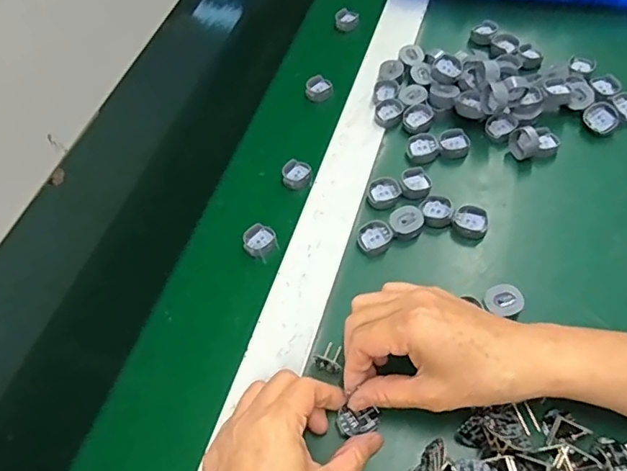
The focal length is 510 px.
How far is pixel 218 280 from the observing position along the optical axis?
46.1 centimetres

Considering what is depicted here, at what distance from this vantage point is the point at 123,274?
0.96 meters

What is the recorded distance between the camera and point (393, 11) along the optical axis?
1.983 feet

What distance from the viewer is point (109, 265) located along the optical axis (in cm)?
93.7

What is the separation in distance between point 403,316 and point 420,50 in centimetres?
33.6

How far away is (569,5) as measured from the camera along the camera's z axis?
1.886 feet

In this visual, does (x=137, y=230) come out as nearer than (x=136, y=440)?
No

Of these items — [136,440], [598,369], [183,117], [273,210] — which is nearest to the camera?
[598,369]

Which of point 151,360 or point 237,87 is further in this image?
point 237,87

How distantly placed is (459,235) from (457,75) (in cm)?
16.7

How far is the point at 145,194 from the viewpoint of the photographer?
101.5cm

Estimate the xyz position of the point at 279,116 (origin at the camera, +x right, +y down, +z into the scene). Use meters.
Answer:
(-0.037, -0.131, 0.557)

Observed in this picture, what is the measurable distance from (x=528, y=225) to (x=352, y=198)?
6.01 inches

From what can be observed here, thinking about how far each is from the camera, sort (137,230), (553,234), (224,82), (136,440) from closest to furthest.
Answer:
(136,440) → (553,234) → (137,230) → (224,82)

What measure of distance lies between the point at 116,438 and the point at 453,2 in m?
0.58

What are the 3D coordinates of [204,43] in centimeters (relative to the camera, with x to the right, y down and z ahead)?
(-26.1, -45.7, 120.5)

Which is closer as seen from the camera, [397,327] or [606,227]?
[397,327]

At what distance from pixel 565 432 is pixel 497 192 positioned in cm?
20.1

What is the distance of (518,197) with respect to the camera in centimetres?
44.7

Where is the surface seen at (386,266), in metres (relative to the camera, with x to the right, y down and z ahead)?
(0.062, 0.026, 0.436)

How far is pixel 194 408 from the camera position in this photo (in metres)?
0.39

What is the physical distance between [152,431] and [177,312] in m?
0.10

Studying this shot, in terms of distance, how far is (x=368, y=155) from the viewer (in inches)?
19.21
